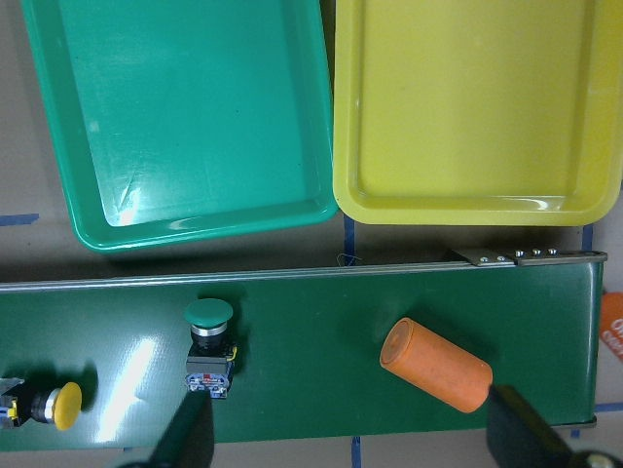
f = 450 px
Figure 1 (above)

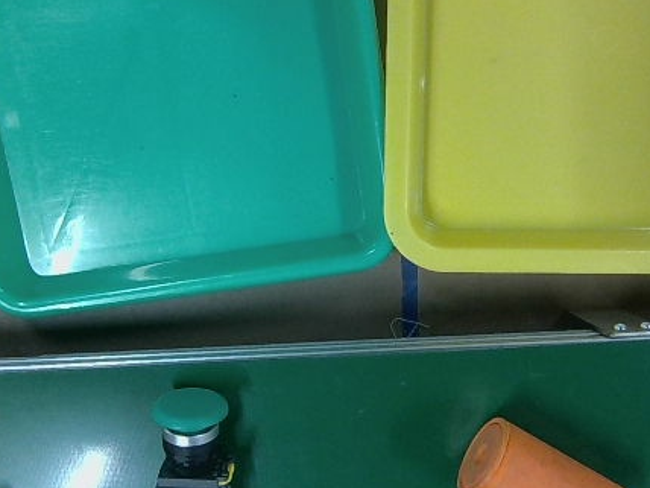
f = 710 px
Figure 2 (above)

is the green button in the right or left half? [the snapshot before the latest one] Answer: left
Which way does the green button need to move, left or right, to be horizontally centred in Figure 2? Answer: right
